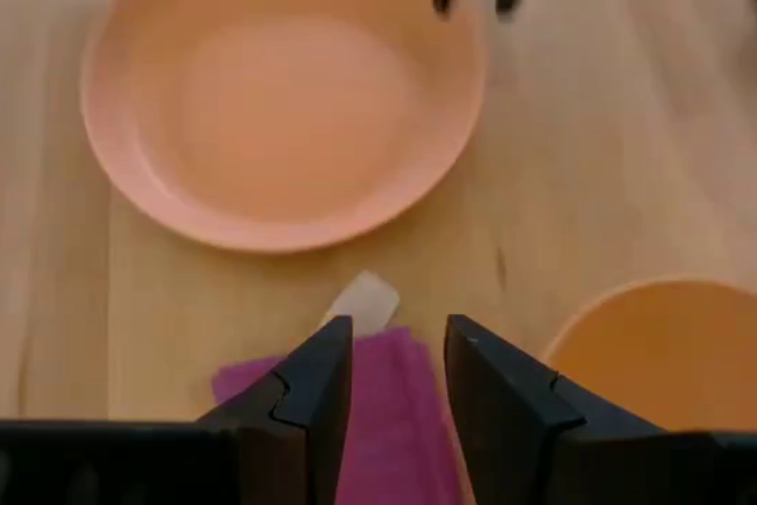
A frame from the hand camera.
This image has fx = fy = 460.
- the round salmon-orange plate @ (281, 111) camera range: 12 inches
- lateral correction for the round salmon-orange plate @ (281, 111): left
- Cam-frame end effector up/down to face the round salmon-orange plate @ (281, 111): up
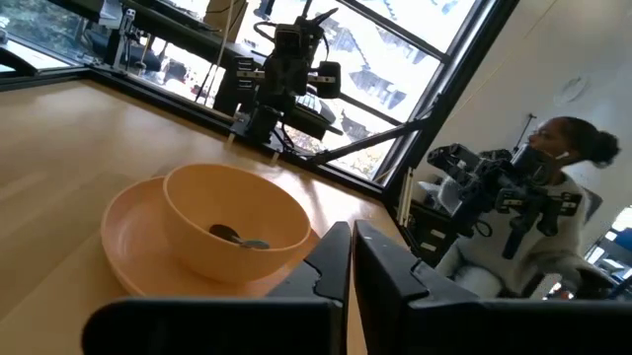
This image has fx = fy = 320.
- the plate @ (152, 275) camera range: 11 inches
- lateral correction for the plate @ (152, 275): left
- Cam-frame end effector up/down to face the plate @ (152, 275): down
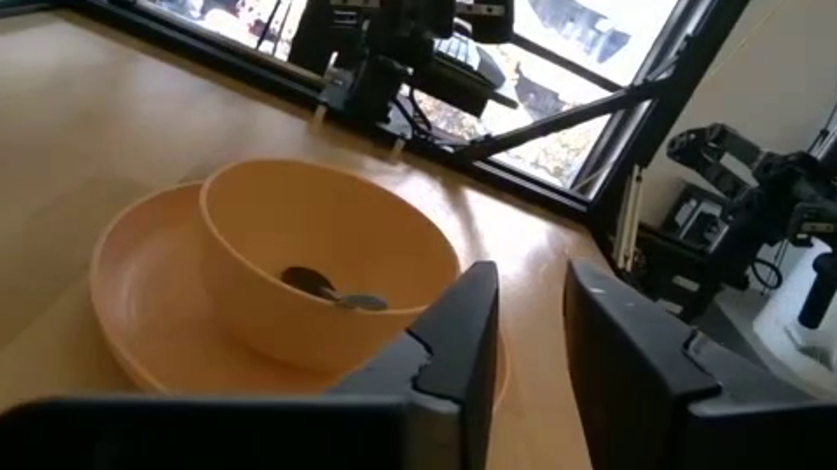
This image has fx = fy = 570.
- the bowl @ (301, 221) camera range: 15 inches
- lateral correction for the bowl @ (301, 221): left
